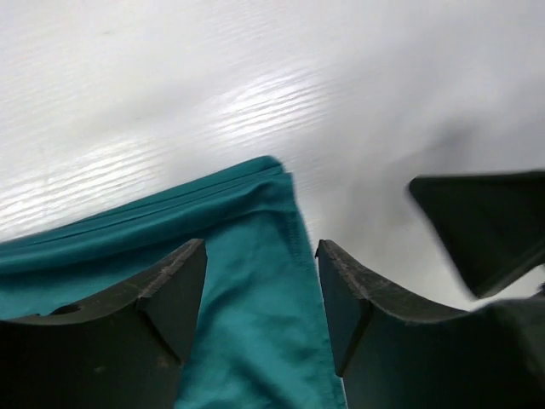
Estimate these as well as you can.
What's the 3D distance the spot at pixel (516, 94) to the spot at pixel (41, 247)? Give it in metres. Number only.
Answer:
0.401
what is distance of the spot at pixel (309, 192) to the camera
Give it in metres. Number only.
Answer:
0.264
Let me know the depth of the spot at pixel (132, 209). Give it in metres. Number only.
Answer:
0.233
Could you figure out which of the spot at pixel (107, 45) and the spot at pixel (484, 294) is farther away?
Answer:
spot at pixel (107, 45)
